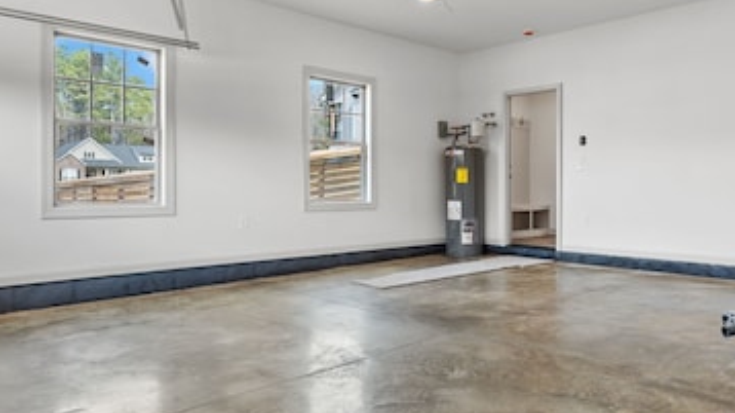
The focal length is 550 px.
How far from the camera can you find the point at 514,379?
2.82 m

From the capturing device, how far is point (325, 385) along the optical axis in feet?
9.46

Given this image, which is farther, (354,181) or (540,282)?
(354,181)

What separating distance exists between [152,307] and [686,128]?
5.74 m

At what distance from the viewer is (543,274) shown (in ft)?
20.0

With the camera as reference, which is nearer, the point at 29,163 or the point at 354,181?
the point at 29,163

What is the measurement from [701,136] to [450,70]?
12.4 feet

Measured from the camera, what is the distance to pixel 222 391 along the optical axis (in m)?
2.87

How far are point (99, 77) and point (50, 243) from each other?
1568 millimetres

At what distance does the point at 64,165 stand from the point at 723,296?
605 cm

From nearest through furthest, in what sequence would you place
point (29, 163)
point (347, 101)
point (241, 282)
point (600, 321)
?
point (600, 321)
point (29, 163)
point (241, 282)
point (347, 101)

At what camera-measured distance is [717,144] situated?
5467 millimetres

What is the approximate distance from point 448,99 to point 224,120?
140 inches

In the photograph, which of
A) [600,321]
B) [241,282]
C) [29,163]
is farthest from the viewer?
[241,282]

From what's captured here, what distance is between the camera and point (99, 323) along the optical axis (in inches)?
176

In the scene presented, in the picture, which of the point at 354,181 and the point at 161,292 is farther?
the point at 354,181

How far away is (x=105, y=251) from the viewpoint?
5.42 meters

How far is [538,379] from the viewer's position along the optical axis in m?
2.80

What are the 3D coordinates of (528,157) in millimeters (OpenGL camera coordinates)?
(2905, 879, -9352)

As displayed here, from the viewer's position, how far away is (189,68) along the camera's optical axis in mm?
5805

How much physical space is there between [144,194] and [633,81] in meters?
5.58

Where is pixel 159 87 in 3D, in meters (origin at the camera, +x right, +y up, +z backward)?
(-2.01, 1.19, -5.71)

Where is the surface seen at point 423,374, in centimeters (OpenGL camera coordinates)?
(32, -90, -295)
